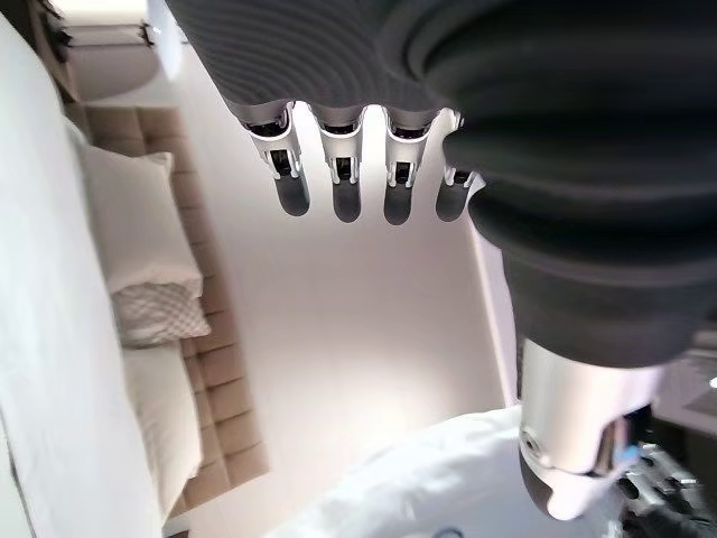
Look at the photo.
pixel <28, 413> camera range - 682 mm
camera range to pixel <341, 35> - 66 mm
d_depth(pixel <52, 423>, pixel <398, 103>) - 666 mm
pixel <662, 281> distance from lens - 53 mm
pixel <519, 131> depth from viewpoint - 54 mm
depth reading for pixel <497, 181> - 63 mm
dist pixel <398, 103> to pixel <662, 281> - 66 mm
